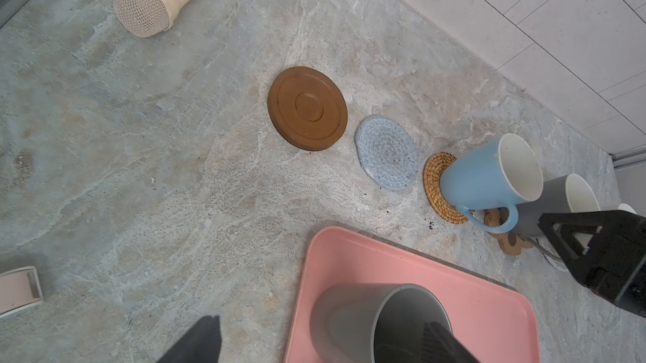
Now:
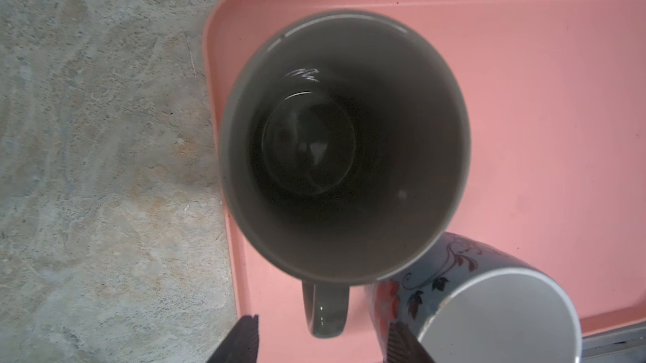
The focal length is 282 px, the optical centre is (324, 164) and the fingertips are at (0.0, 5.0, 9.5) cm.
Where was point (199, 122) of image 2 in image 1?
[285, 286]
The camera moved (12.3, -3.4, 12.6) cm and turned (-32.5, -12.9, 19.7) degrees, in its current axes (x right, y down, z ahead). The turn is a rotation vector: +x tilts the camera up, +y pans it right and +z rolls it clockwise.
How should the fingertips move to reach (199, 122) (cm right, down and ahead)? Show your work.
In image 1: (285, 286)
Lens distortion: small
With the camera's turn undone = (285, 286) rotated by (32.5, 12.9, -19.7) degrees = (363, 116)
Shift in x = 363 - 199 = 164 px
Pixels from centre = 363 - 324 = 39 px
Depth = (focal length · move right - pixels from centre · move ahead) / shift = (282 · 12.3 - 39 · 12.6) / 164 = (3468.6 - 491.4) / 164 = 2977.2 / 164 = 18.2 cm
Right of the camera = (x - centre x) · depth / focal length = (199 - 324) · 18.2 / 282 = -8.1 cm
Down from the camera = (y - centre y) · depth / focal length = (122 - 164) · 18.2 / 282 = -2.7 cm
From the fingertips = (right, down, depth) - fingertips = (-8.1, -2.7, 18.2) - (0.0, 5.0, 9.5) = (-8.1, -7.7, 8.7) cm
Between the fingers? no
